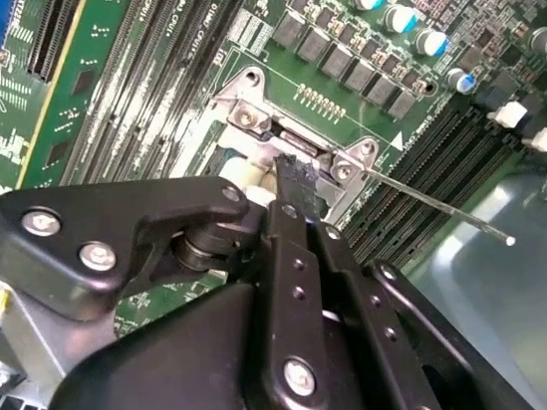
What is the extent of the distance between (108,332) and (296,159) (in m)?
0.108

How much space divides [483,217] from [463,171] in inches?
1.08

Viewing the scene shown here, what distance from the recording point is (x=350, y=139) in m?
0.165

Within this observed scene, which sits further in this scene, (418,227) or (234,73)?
(418,227)

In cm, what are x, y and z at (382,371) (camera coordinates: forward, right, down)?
(7.3, 2.0, 3.1)

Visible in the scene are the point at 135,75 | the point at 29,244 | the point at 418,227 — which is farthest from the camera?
the point at 418,227

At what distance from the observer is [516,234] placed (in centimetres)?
16.9

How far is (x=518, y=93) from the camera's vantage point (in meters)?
0.158

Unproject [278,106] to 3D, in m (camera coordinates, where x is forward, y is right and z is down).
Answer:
(0.155, 0.002, -0.038)

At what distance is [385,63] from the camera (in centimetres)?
15.0

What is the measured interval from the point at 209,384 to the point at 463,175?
0.500ft

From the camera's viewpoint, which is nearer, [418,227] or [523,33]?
[523,33]

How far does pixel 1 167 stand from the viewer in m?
0.160

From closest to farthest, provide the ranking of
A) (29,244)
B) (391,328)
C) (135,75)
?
1. (29,244)
2. (391,328)
3. (135,75)

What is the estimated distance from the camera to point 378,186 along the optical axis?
0.178 meters

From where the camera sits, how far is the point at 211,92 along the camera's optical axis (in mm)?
150

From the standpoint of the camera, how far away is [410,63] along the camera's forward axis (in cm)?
15.1

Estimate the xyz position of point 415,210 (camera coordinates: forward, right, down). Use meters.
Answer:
(0.182, 0.064, 0.003)

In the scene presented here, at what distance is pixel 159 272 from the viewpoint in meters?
0.101

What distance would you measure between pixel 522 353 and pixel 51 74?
0.194 metres

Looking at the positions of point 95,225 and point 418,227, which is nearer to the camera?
point 95,225

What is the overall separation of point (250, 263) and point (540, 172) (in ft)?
0.440

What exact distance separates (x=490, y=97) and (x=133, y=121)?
0.131m
